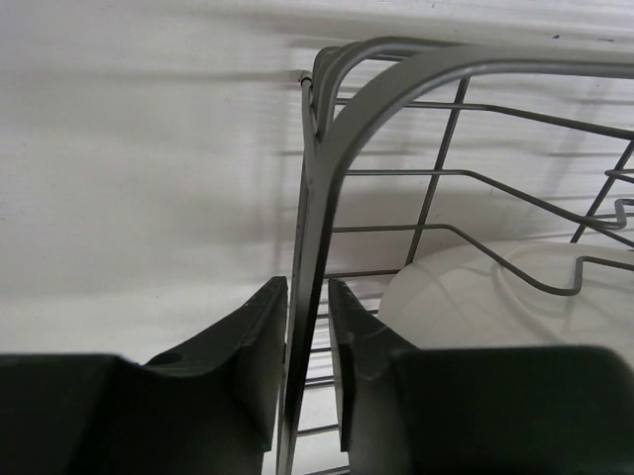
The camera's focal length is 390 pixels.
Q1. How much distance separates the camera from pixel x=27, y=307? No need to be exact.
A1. About 8 in

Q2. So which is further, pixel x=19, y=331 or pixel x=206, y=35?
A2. Pixel x=19, y=331

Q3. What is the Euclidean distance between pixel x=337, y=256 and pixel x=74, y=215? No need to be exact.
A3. About 5 in

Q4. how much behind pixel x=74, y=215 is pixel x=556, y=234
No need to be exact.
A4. About 4 in

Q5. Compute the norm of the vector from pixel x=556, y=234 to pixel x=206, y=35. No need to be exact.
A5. About 10 in

